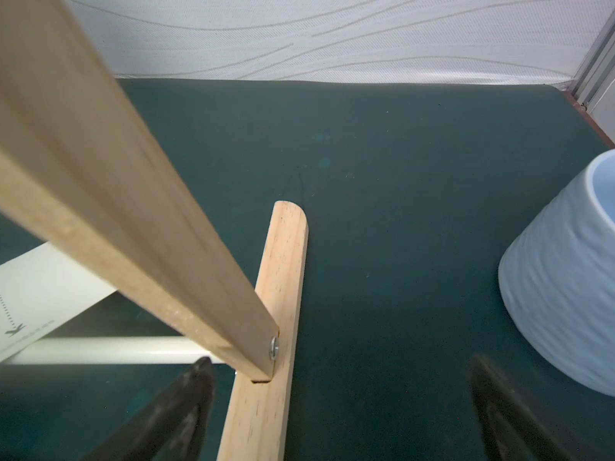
Okay, how far behind the point at column 97, row 388 does the point at column 410, row 179 sit, in m? Just the number.
0.077
How distant is the point at column 410, row 179 from the point at column 97, row 388, in m? Just the number.
0.280
I'd like the distance from the camera to the point at column 46, row 423. Use m. Just the number.
0.168
How much distance separates the camera from the point at column 351, row 146, in m? Just the number.
0.295
The point at column 351, row 146 from the point at column 46, row 423, distance, in m? Just the number.
0.304
what is distance of the point at column 272, row 296 to the camera
Use m. Just the number.
0.182
Range to the point at column 349, row 308, in m? Just the number.
0.182
